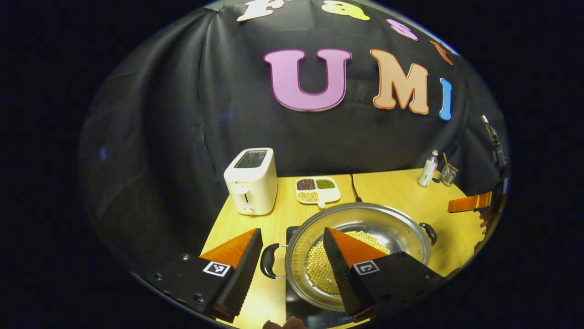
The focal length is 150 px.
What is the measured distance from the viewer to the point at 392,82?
14.84 inches

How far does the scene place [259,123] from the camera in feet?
1.757

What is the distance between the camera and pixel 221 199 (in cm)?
64.5

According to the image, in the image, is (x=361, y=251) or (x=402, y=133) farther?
(x=402, y=133)

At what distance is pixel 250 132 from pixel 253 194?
1.019 feet

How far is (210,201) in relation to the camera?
0.584 metres

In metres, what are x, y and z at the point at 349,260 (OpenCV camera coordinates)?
(0.038, 0.071, 0.073)

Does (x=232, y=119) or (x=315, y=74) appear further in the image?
(x=232, y=119)

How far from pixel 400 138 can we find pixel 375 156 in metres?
0.168

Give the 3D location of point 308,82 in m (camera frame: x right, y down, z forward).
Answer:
(0.057, -0.339, 0.438)

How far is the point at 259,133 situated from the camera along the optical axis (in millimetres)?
560

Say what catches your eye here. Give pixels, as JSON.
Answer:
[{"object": "pot", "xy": [365, 228]}]

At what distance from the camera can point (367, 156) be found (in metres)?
0.602

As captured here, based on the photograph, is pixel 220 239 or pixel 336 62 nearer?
pixel 220 239

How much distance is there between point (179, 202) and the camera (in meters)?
0.418

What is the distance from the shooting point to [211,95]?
46.1 cm

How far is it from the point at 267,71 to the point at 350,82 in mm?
306

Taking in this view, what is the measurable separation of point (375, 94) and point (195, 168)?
2.589ft
